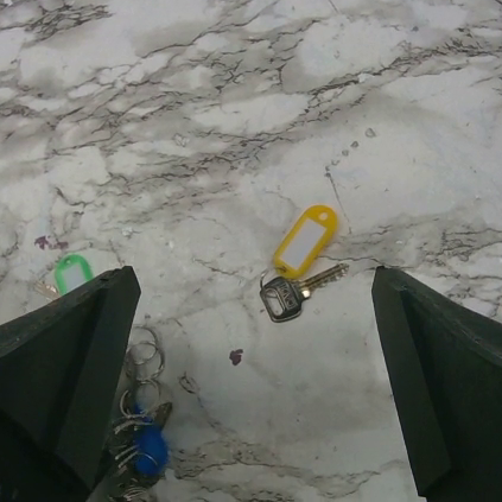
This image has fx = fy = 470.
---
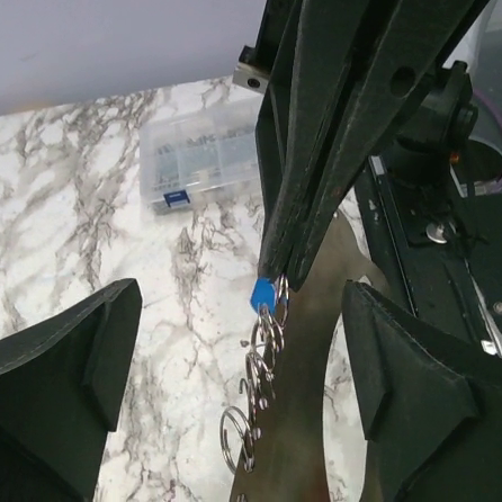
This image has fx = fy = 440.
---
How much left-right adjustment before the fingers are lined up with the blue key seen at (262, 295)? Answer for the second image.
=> 0.8cm to the right.
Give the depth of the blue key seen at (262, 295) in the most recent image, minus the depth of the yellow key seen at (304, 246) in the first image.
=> -10.4cm.
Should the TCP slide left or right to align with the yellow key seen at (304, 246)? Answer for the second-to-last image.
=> Right.
